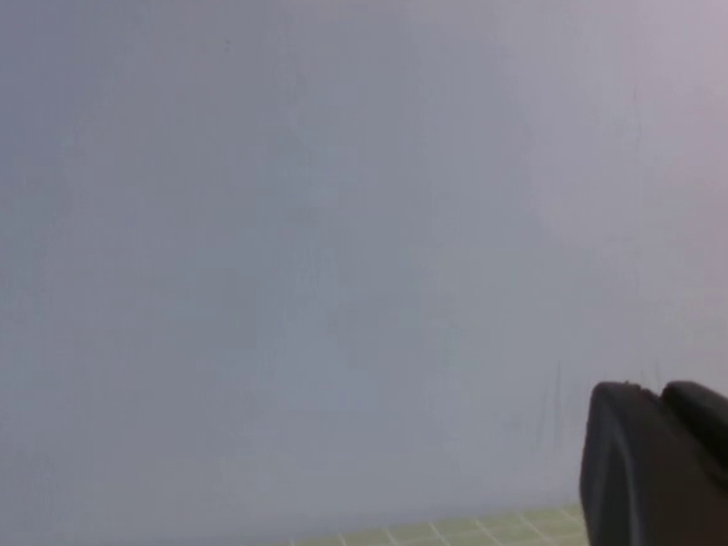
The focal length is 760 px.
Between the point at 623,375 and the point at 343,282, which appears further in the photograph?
the point at 623,375

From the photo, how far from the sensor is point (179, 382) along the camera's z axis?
753 mm

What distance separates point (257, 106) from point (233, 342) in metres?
0.232

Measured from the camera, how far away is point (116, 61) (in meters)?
0.696

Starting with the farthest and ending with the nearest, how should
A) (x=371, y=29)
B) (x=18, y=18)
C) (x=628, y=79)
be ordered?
(x=628, y=79) > (x=371, y=29) > (x=18, y=18)

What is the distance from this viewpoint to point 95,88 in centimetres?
69.5

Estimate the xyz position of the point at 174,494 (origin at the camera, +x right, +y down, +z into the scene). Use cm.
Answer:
(-18.9, 22.2, 76.6)

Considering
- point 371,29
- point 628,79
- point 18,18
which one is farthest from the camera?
point 628,79

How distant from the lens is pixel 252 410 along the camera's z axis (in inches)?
30.51

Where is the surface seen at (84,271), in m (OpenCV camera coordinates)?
(-0.261, -0.002, 0.716)

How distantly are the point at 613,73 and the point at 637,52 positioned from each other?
0.035m

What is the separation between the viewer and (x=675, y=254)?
860 millimetres

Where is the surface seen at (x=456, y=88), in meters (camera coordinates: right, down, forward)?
(0.093, -0.186, 0.776)

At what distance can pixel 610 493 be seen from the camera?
80mm

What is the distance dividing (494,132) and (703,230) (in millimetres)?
271

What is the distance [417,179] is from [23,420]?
0.446m

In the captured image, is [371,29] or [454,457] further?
[454,457]

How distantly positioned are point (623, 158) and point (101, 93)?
533mm

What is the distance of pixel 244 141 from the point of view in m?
0.732

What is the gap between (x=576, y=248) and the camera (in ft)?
2.727

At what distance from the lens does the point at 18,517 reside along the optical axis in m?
0.735

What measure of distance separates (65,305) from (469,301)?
0.402 m
